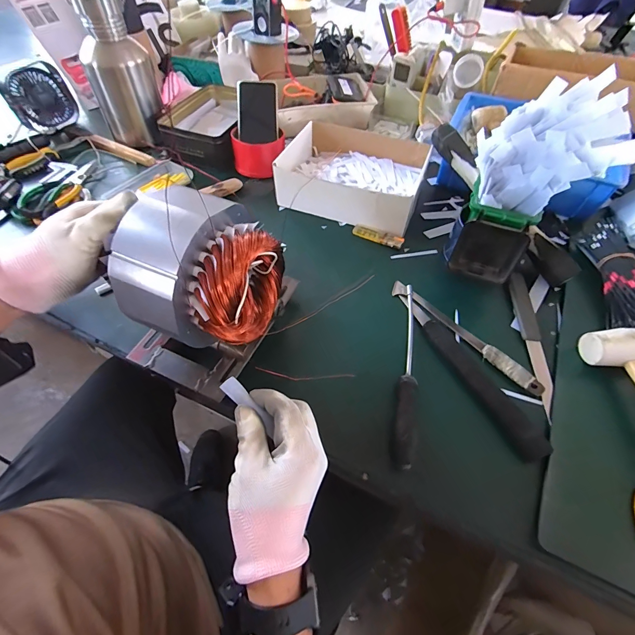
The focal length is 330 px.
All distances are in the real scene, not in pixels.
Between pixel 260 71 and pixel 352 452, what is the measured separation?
865mm

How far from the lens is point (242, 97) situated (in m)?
0.654

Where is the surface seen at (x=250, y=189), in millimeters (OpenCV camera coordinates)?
(-133, -253, 657)

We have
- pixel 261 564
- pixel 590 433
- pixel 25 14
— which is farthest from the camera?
pixel 25 14

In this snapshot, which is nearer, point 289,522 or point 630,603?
point 289,522

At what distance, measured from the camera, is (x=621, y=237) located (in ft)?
1.636

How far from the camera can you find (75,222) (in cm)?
29.1

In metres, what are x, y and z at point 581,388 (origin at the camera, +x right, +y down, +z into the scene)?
(0.339, 0.092, 0.424)

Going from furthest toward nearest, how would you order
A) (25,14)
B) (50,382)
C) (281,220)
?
1. (50,382)
2. (25,14)
3. (281,220)

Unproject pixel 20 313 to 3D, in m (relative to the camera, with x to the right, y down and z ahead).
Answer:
(-0.283, -0.004, 0.314)

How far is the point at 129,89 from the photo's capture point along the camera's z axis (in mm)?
631

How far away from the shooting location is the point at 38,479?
1.447ft

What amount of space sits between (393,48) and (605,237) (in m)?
0.575

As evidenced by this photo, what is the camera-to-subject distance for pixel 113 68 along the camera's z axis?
1.962ft

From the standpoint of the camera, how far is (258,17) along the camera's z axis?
0.746 metres

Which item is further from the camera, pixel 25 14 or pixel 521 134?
pixel 25 14

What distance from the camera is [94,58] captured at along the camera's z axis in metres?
0.595

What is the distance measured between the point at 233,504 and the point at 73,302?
0.392 meters

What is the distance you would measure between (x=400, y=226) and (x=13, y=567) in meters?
0.575

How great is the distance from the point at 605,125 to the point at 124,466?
761 millimetres

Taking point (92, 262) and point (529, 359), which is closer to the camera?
point (92, 262)

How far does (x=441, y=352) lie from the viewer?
42.9 cm

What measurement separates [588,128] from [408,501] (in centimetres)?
44.6
